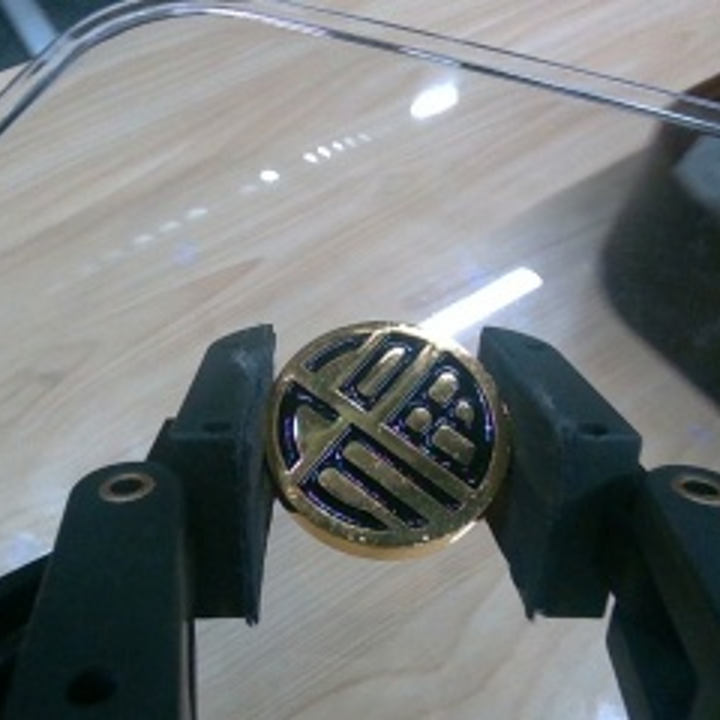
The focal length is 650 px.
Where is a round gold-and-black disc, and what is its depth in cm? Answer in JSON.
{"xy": [388, 433], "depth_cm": 9.1}
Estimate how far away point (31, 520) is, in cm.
21.1
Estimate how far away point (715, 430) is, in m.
0.220
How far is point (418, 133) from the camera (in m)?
0.306
